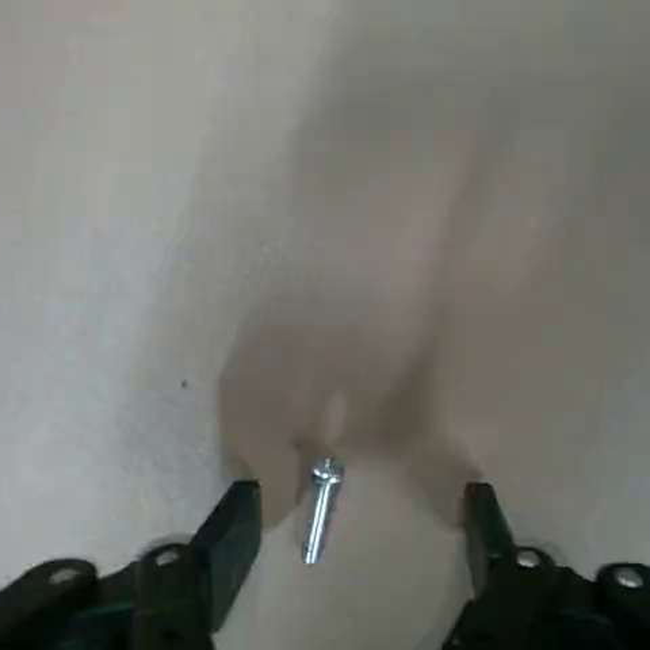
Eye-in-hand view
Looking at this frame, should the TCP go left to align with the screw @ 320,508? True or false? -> true
